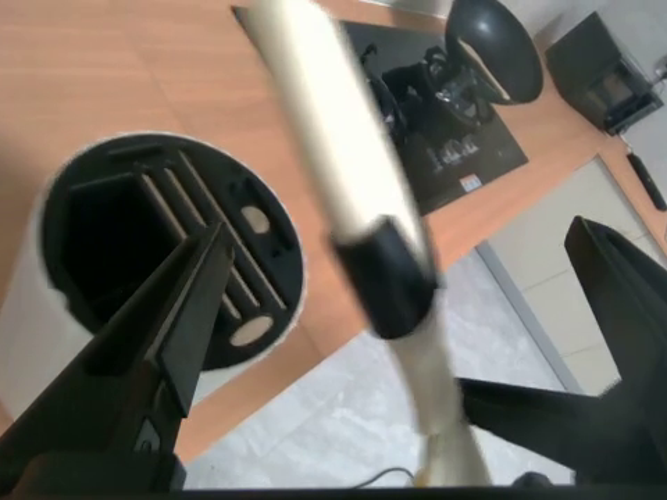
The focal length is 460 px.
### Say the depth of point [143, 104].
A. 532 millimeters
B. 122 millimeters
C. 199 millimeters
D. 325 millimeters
A. 532 millimeters

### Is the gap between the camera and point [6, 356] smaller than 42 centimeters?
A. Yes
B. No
A. Yes

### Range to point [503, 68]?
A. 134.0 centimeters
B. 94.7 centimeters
B. 94.7 centimeters

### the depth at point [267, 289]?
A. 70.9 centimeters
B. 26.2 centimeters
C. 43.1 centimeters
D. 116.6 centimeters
B. 26.2 centimeters

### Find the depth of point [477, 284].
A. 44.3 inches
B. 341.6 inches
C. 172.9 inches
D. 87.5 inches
D. 87.5 inches

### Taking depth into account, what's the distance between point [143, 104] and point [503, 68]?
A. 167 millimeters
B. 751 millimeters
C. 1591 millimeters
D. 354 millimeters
B. 751 millimeters

